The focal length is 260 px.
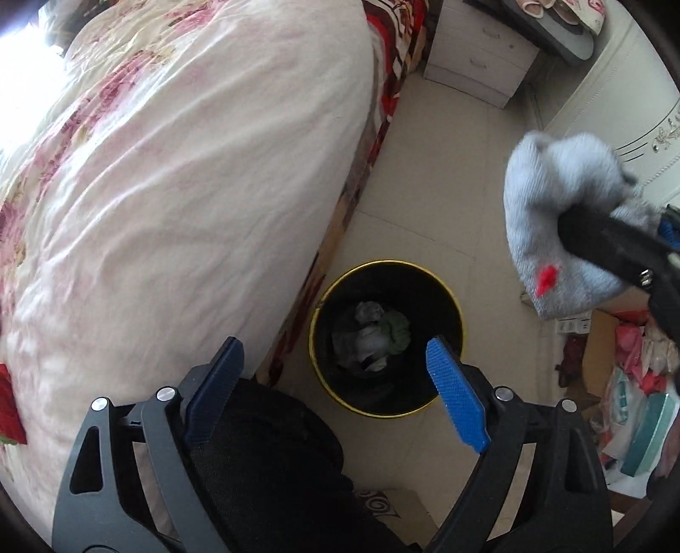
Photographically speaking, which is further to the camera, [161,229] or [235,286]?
[235,286]

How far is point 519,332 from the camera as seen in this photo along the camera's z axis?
610 mm

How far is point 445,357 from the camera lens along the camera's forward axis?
9.6 centimetres

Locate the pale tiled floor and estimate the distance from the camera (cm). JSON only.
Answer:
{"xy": [459, 179], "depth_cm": 72.7}

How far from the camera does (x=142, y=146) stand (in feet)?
0.507

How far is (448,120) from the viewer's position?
796mm

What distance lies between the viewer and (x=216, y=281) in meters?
0.174

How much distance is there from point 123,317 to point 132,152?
134 mm

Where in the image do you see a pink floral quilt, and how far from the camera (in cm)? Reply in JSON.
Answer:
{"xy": [179, 179], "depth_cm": 15.7}

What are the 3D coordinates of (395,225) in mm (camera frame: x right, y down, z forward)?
(169, -124, 685)

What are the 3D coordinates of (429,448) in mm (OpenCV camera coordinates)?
(254, 462, 539)

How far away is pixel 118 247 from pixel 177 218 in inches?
2.08

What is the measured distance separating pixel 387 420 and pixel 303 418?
0.452 metres

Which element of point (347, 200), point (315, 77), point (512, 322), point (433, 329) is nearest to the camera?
point (315, 77)

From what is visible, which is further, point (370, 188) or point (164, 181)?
point (370, 188)

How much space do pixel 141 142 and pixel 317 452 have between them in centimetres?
30.9

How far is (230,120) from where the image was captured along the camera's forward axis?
0.548 ft

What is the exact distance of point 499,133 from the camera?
2.608ft

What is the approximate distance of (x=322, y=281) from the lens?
0.621 metres
